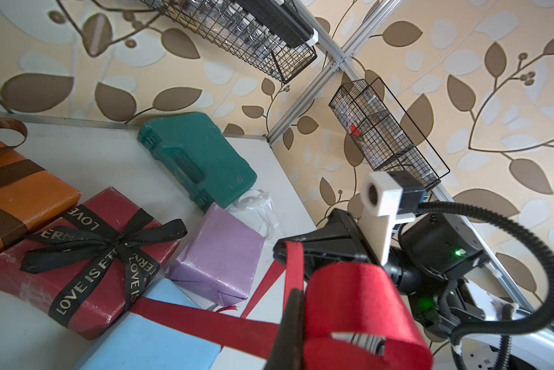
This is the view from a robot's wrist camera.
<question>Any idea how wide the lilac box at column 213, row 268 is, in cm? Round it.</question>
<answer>13</answer>
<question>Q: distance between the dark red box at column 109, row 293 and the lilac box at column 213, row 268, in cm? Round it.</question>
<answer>14</answer>
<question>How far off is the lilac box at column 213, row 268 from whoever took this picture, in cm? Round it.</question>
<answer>37</answer>
